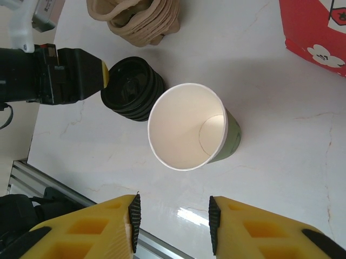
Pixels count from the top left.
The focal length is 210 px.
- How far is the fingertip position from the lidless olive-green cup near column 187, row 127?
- I estimate 7.8 inches.
